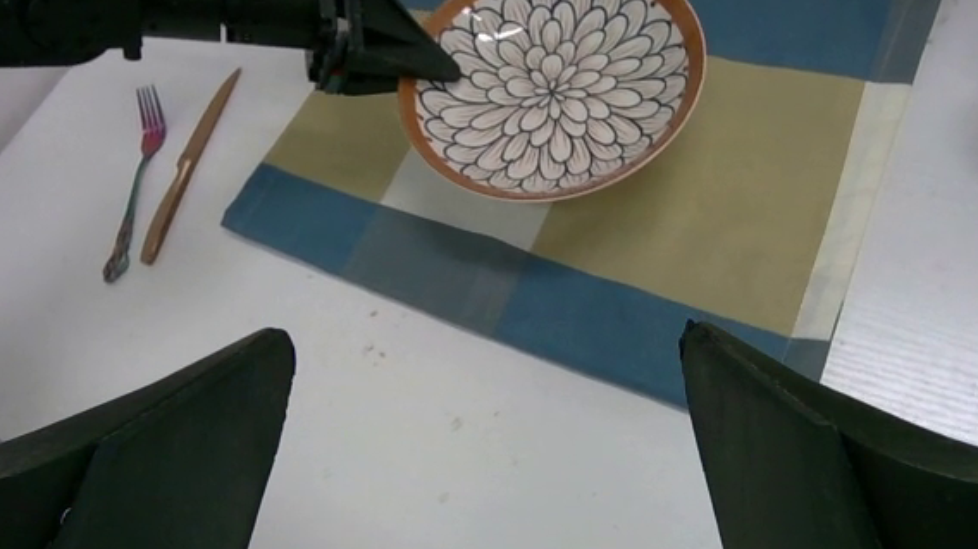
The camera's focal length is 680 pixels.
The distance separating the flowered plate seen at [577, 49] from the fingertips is 14.3 inches.
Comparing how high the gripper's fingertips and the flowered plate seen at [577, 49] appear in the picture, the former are lower.
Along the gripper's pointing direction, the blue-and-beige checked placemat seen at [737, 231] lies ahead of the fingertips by 8.3 inches.
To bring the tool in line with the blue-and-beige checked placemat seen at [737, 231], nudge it right.
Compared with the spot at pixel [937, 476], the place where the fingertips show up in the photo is higher.
